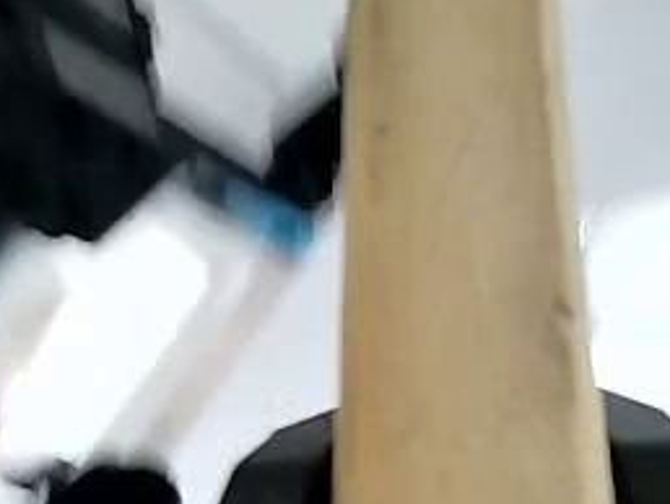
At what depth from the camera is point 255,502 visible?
6.6 centimetres

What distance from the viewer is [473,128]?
78 millimetres

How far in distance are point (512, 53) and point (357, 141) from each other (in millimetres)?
18

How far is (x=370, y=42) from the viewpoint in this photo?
8.5cm

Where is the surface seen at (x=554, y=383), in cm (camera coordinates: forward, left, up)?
(6.5, -1.9, -1.1)

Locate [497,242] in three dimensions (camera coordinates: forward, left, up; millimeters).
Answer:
(71, -15, 1)

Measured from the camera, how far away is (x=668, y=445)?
0.067 metres

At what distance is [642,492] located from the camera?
0.198ft

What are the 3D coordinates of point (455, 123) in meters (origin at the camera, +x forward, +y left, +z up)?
(0.078, -0.012, 0.012)

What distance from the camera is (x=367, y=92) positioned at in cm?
8.2

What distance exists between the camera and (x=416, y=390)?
0.215 feet

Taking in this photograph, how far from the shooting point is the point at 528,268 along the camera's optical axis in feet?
0.228

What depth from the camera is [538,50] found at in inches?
3.22
